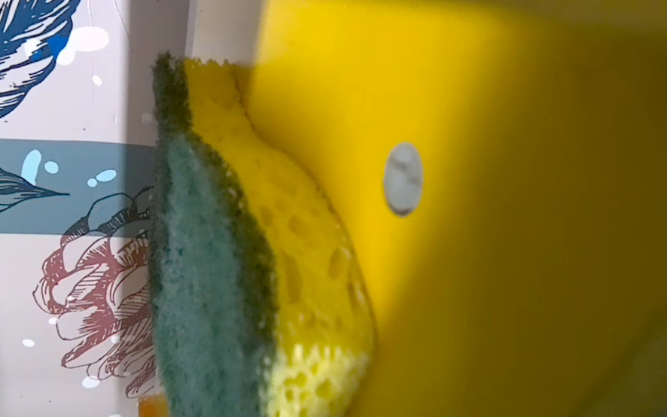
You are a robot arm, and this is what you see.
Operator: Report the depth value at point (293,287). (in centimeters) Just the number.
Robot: 8.1
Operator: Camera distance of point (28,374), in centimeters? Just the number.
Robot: 46.9
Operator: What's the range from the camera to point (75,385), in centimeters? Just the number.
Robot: 49.9
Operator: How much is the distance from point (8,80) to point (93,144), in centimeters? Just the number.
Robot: 7.0
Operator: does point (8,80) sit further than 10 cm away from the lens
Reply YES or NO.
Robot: YES
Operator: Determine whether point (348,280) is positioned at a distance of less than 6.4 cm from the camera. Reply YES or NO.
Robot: NO
